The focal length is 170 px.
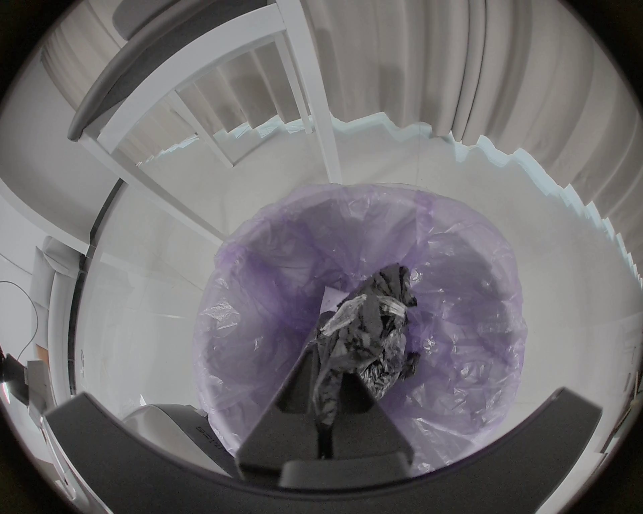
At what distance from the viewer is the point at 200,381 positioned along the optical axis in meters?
0.095

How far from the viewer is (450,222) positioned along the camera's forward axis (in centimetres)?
9.6

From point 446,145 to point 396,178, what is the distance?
0.255 metres

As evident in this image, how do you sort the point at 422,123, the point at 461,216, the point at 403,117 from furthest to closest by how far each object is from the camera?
the point at 422,123, the point at 403,117, the point at 461,216

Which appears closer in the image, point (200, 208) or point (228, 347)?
point (228, 347)

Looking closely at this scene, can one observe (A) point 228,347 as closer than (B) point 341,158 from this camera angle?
Yes

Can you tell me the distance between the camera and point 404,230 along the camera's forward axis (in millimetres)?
124

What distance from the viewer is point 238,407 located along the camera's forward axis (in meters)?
0.097

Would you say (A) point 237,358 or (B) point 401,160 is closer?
(A) point 237,358

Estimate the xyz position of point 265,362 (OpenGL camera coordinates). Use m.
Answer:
(-0.050, -0.095, -0.139)

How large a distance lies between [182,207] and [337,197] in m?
0.361

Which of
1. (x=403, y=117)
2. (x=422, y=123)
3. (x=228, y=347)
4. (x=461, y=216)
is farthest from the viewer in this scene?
(x=422, y=123)

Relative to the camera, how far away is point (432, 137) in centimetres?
43.6

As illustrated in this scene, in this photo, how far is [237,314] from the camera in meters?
0.130

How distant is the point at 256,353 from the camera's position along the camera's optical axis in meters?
0.135

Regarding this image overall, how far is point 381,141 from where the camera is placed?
0.471 meters

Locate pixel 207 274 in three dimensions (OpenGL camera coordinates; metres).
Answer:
(-0.317, -0.047, -0.435)

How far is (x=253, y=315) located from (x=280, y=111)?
74.7 centimetres

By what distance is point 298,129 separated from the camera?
59.0 centimetres

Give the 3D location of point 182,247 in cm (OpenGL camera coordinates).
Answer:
(-48.2, 3.7, -50.6)

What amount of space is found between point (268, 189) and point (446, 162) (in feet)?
1.752

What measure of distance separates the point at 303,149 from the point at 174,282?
0.615m

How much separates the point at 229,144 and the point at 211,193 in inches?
12.95
